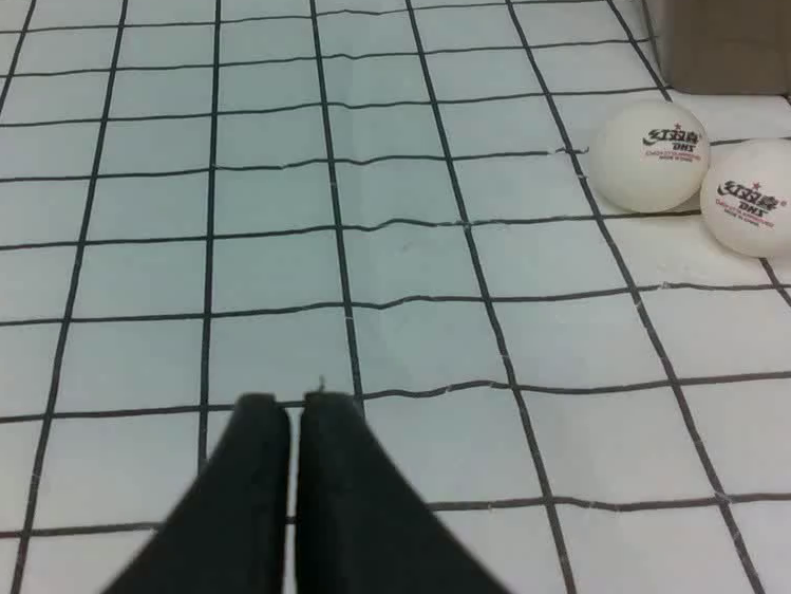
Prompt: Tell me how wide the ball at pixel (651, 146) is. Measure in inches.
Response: Approximately 1.5 in.

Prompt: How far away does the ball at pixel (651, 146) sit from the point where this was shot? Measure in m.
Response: The ball at pixel (651, 146) sits about 0.323 m away.

